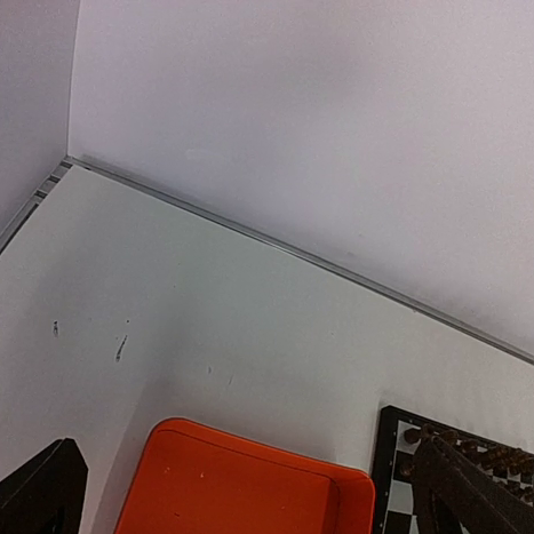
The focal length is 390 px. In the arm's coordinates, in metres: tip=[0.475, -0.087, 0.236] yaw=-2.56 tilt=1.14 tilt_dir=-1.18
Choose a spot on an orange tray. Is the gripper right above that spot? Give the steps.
Orange tray: pixel (208, 488)
Where the gripper would land: (140, 500)
Error right in the picture ≈ 0.055 m
Error up in the picture ≈ 0.015 m
Picture right, in the arm's axes = (cos(yaw), sin(yaw)) = (cos(-2.56), sin(-2.56)) = (-0.836, -0.549)
Picture up, in the arm's axes = (-sin(yaw), cos(yaw)) = (0.549, -0.836)
Move = error right × picture right + error up × picture up = 0.055 × (-0.836, -0.549) + 0.015 × (0.549, -0.836) = (-0.038, -0.043) m
Goal = tip + move = (0.475, -0.087) + (-0.038, -0.043) = (0.437, -0.130) m
Length of the move = √((-0.038)² + (-0.043)²) = 0.057 m
Lined up (within 0.02 m)? 0.057 ≥ 0.02, so no
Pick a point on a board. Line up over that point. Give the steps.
Board: pixel (393, 519)
Where the gripper would land: (140, 500)
Error right in the picture ≈ 0.230 m
Error up in the picture ≈ -0.021 m
Picture right, in the arm's axes = (cos(yaw), sin(yaw)) = (cos(-2.56), sin(-2.56)) = (-0.836, -0.549)
Picture up, in the arm's axes = (-sin(yaw), cos(yaw)) = (0.549, -0.836)
Move = error right × picture right + error up × picture up = 0.230 × (-0.836, -0.549) + (-0.021) × (0.549, -0.836) = (-0.204, -0.109) m
Goal = tip + move = (0.475, -0.087) + (-0.204, -0.109) = (0.271, -0.196) m
Length of the move = √((-0.204)² + (-0.109)²) = 0.231 m
Lined up before the move (within 0.02 m)? 0.231 ≥ 0.02, so no
